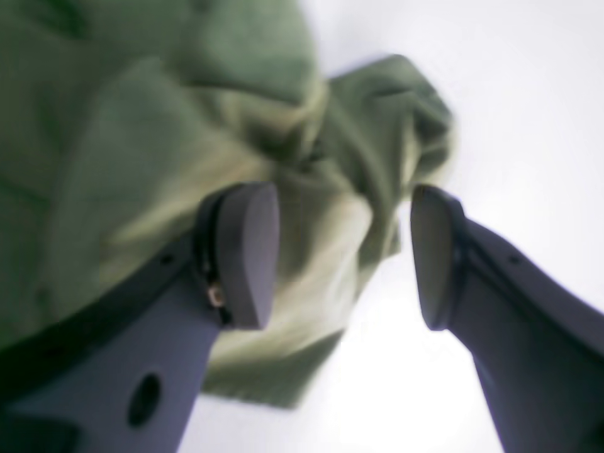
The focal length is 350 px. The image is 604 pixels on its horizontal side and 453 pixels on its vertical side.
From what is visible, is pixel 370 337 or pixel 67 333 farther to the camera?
pixel 370 337

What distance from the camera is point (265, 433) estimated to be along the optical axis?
203 millimetres

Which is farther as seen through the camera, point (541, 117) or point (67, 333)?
point (541, 117)

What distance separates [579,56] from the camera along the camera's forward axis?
238mm

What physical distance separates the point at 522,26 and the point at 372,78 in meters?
0.130

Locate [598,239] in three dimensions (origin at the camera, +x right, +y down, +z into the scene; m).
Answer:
(0.223, 0.010, 0.234)

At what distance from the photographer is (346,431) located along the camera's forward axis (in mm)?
210

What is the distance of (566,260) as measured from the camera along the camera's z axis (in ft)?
0.756

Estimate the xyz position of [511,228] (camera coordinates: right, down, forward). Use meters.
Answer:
(0.147, 0.002, 0.227)

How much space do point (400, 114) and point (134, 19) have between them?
0.153 m

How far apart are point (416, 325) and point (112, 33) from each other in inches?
9.58

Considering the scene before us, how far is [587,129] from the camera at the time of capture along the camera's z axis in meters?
0.236

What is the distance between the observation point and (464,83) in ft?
0.741

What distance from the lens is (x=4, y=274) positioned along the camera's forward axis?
0.617ft

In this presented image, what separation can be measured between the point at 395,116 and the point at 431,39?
0.072m

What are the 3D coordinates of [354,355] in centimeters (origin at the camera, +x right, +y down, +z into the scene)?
(3.3, 8.1, 21.3)

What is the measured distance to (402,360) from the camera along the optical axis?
218 millimetres

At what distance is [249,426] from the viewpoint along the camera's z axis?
0.664 ft

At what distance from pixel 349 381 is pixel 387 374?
26mm

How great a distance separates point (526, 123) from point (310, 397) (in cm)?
23.7
